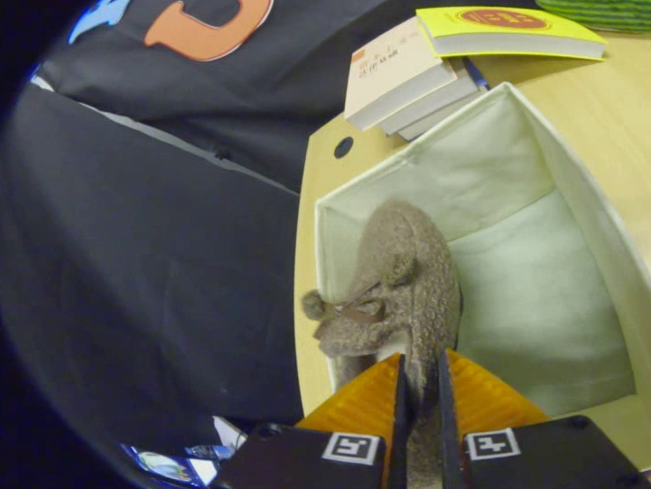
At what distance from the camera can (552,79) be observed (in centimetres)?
25.4

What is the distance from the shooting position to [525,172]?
20.5 centimetres

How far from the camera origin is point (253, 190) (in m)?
0.90

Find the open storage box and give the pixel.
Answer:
(641, 287)

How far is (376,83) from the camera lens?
36.1 centimetres

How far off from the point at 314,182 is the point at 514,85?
16.98 inches

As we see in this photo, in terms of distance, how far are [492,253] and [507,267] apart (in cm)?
2.5

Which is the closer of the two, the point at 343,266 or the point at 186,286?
the point at 343,266

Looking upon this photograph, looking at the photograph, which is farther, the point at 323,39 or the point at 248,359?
the point at 248,359

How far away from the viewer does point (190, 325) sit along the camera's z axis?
685 mm

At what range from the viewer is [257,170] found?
0.93 m

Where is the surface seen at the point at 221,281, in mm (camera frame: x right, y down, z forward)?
(-299, 116, 776)

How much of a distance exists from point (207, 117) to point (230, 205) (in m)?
0.31

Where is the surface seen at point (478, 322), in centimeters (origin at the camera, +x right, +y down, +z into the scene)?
(15.3, 9.5, 26.0)

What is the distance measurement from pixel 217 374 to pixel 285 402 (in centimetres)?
22.6

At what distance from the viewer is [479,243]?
28.4 centimetres

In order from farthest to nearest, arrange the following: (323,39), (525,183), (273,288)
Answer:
(273,288) > (323,39) > (525,183)

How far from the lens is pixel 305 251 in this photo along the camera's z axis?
0.53 meters
